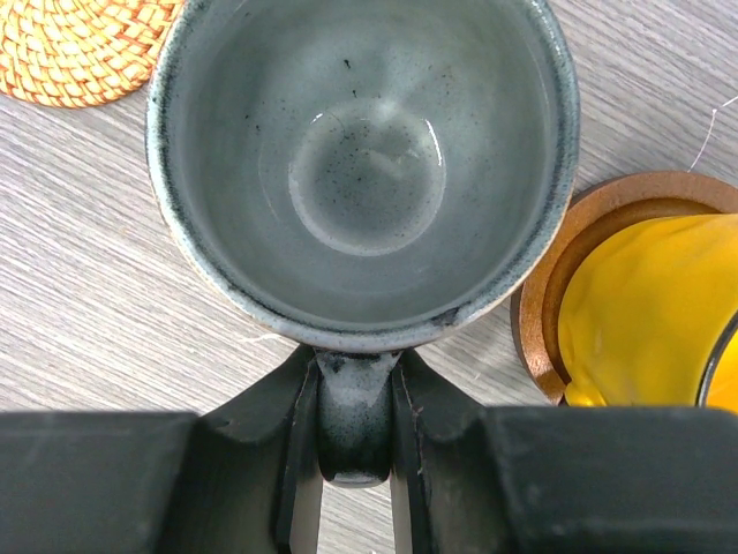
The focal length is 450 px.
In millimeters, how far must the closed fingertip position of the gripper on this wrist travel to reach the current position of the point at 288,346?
54

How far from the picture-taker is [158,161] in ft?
0.283

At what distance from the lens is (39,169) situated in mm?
181

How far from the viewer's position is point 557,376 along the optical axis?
0.605 feet

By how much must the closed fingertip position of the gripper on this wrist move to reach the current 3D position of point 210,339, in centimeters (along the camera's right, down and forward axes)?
(-6.3, 0.7, 4.3)

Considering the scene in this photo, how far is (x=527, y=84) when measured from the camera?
9.4cm

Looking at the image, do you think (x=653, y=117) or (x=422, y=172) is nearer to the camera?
(x=422, y=172)

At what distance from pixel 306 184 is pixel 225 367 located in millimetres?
104

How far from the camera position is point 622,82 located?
176mm

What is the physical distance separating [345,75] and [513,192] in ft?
0.171

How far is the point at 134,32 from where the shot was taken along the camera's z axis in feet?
0.550

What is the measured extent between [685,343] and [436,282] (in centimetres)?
6.0

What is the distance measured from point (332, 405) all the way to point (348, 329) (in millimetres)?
25

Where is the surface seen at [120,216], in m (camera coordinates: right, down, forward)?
(-0.099, -0.027, 0.184)

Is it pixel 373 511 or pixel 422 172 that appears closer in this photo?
pixel 422 172

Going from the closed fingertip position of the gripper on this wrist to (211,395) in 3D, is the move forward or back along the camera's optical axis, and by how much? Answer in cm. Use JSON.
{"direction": "forward", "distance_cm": 4.7}

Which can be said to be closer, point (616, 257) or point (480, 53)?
point (480, 53)

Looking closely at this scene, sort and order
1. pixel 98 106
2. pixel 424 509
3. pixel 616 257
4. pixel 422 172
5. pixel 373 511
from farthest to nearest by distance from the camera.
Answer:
pixel 373 511 → pixel 98 106 → pixel 616 257 → pixel 422 172 → pixel 424 509

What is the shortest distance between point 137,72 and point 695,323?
0.197 meters

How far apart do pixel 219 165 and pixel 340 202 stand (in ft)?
0.116

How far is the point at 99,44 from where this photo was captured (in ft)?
0.552

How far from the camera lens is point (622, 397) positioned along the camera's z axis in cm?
12.9

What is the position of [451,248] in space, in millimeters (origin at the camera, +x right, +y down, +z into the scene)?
(23, -9, 116)

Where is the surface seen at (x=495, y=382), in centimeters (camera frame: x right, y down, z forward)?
(5.8, 4.4, 19.6)

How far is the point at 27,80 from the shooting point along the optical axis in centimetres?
17.1

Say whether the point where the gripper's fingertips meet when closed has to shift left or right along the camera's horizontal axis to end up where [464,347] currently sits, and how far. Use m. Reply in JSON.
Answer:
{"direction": "right", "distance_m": 0.045}

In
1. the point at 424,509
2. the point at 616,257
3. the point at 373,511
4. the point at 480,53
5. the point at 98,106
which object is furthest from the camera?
the point at 373,511
